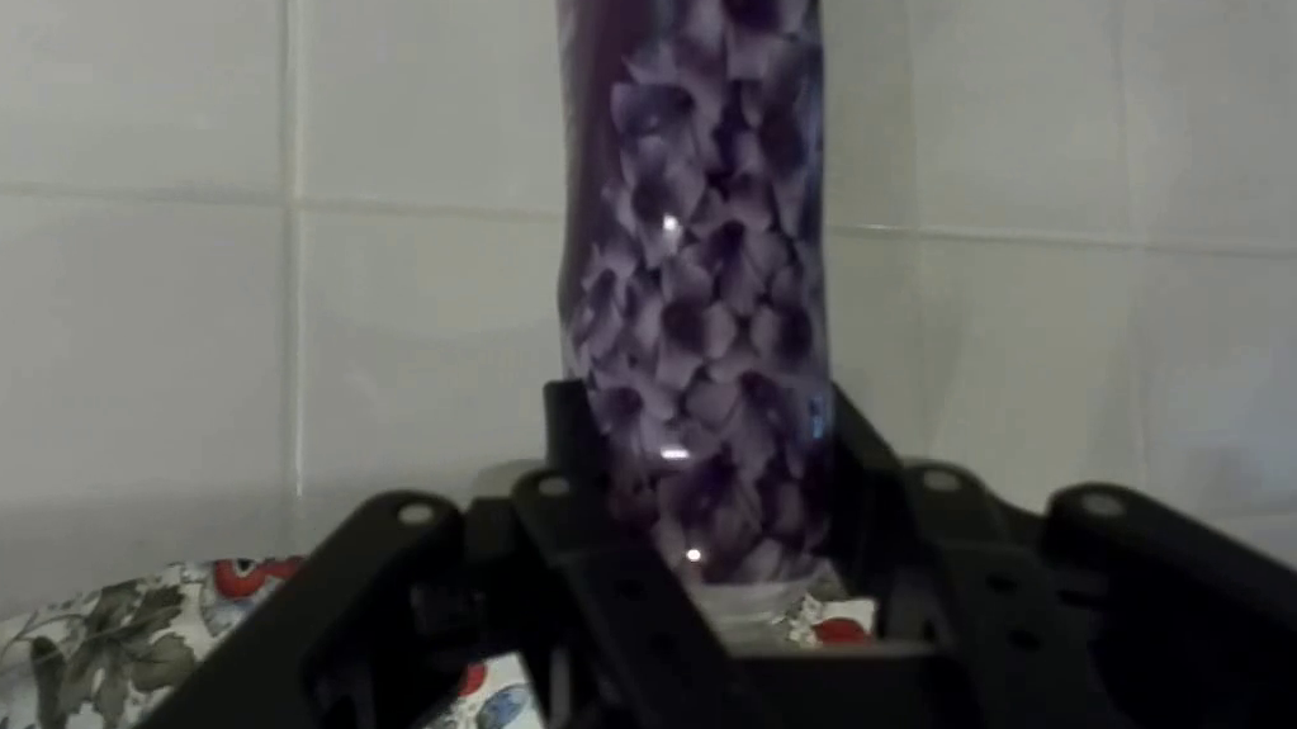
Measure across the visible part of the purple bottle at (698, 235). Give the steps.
Actual size ≈ 4.0 cm
Edges: (565, 239), (820, 233)
Size in the image = √((820 − 565)² + (239 − 233)²) = 255 px
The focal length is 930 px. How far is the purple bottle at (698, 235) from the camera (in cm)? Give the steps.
Depth = focal length × actual size ÷ size in the image = 930 × 4.0 ÷ 255 = 14.6 cm
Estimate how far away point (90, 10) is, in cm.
25.2
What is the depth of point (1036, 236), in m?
0.362
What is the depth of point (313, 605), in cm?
10.0
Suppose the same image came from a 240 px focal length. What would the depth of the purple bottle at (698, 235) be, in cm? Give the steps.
Depth = focal length × actual size ÷ size in the image = 240 × 4.0 ÷ 255 = 3.8 cm
